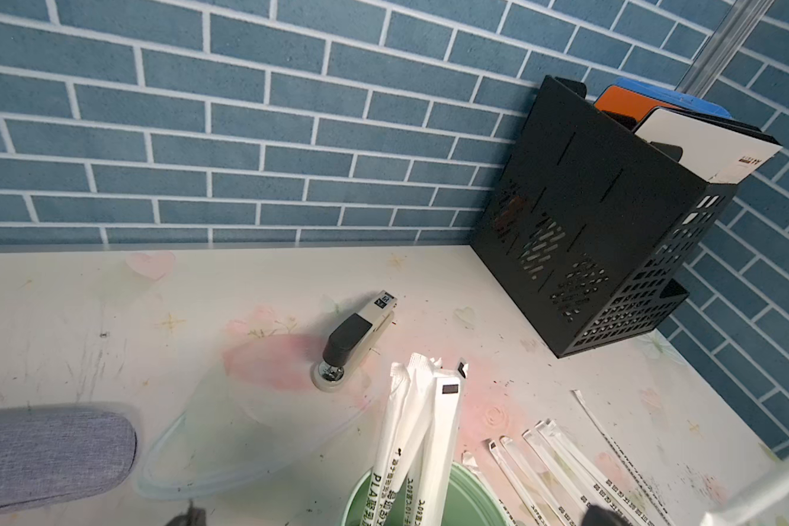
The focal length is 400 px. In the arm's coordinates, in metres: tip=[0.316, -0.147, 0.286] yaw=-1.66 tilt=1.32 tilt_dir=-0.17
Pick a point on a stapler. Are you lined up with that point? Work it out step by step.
Stapler: pixel (356, 336)
Going straight down, the gripper lands: below the picture
Error right in the picture ≈ 0.030 m
Error up in the picture ≈ 0.251 m
Picture right, in the arm's axes = (cos(yaw), sin(yaw)) = (cos(-1.66), sin(-1.66)) = (-0.089, -0.996)
Picture up, in the arm's axes = (-sin(yaw), cos(yaw)) = (0.996, -0.089)
Move = error right × picture right + error up × picture up = 0.030 × (-0.089, -0.996) + 0.251 × (0.996, -0.089) = (0.247, -0.052) m
Goal = tip + move = (0.316, -0.147) + (0.247, -0.052) = (0.563, -0.199) m
Distance to move = √(0.247² + (-0.052)²) = 0.252 m
Lined up (within 0.02 m)? 0.252 ≥ 0.02, so no
